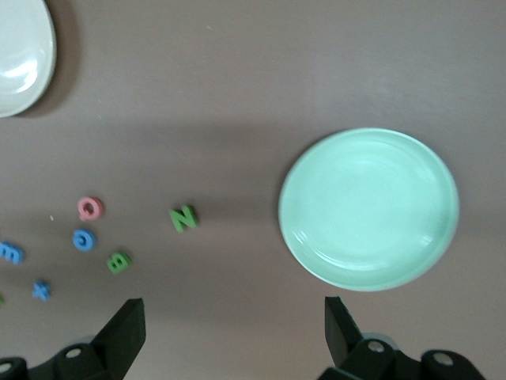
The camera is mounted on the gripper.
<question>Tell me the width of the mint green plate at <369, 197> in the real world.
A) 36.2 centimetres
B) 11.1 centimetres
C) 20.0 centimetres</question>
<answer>C</answer>
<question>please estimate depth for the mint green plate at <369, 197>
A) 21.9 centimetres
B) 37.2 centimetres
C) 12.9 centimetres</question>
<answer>B</answer>
